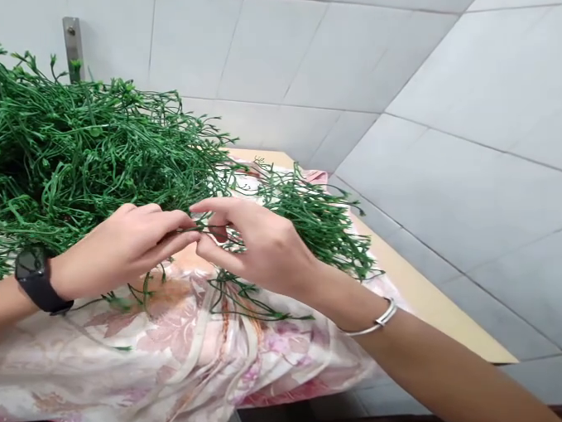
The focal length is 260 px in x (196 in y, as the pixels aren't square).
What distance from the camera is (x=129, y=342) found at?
170mm

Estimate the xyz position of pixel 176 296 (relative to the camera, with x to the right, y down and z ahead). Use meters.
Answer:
(-0.089, 0.106, 0.225)

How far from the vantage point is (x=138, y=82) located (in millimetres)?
521

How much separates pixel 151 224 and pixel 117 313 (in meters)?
0.120

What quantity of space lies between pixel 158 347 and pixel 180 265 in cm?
10.9

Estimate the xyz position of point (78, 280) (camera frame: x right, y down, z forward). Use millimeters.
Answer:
(-120, 57, 128)

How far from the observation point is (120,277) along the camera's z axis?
5.70 inches

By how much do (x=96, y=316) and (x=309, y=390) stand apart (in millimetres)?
245

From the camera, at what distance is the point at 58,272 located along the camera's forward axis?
0.125 meters

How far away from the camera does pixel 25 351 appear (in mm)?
128

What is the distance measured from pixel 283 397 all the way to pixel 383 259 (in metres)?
0.256

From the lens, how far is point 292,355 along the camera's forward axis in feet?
0.751

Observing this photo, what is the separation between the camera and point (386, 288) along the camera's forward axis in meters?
0.369

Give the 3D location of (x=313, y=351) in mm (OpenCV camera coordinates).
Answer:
(28, 158, 244)

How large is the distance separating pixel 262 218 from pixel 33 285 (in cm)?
16.1

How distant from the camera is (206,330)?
0.211 meters

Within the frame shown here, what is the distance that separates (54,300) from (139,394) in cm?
18.7

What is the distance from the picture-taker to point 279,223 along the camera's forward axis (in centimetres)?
20.1
